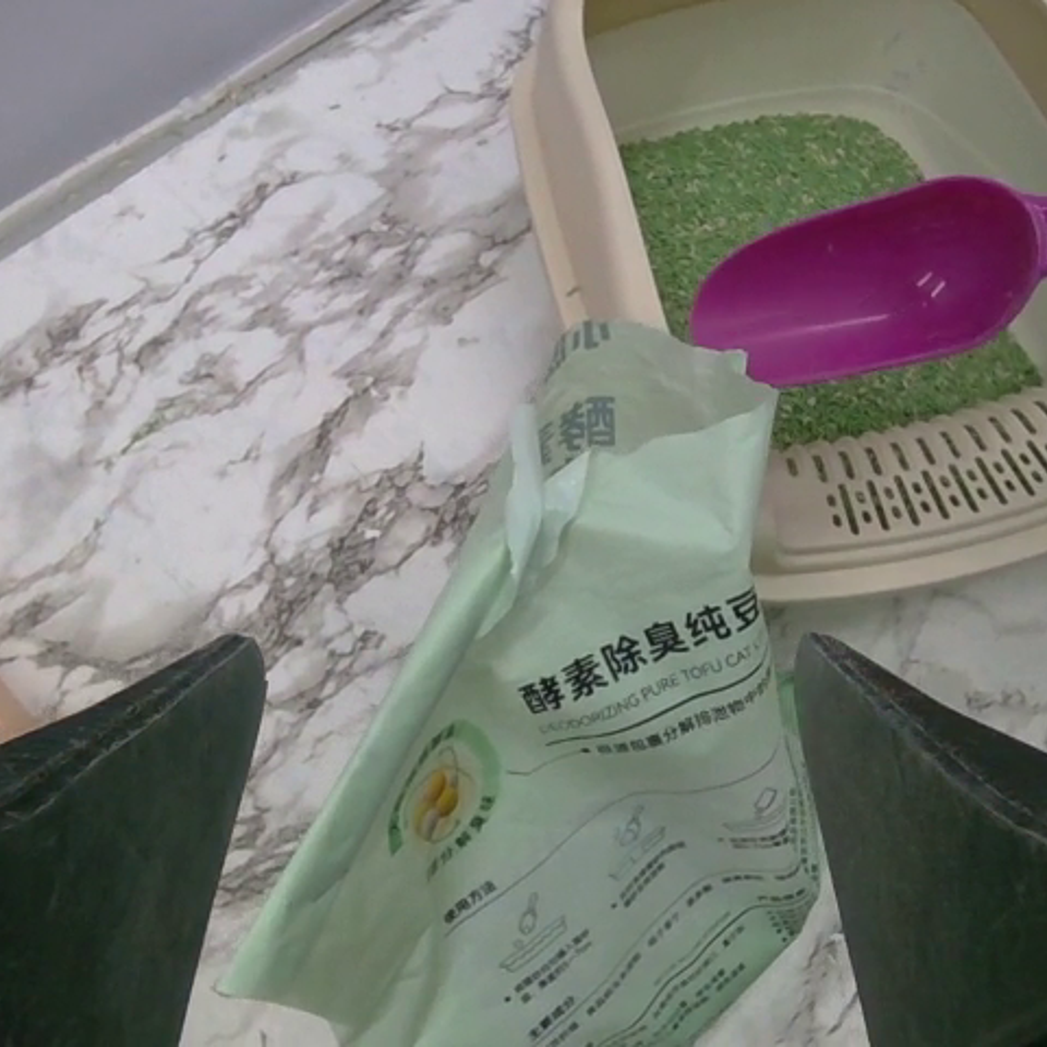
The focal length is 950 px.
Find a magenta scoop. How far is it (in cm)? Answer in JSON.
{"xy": [880, 284], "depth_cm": 33.2}
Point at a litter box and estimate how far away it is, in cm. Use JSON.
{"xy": [925, 502], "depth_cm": 40.3}
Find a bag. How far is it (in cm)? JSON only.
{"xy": [546, 888], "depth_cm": 29.7}
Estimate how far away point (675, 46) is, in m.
0.556
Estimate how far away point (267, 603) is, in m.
0.489
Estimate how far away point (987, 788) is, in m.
0.085
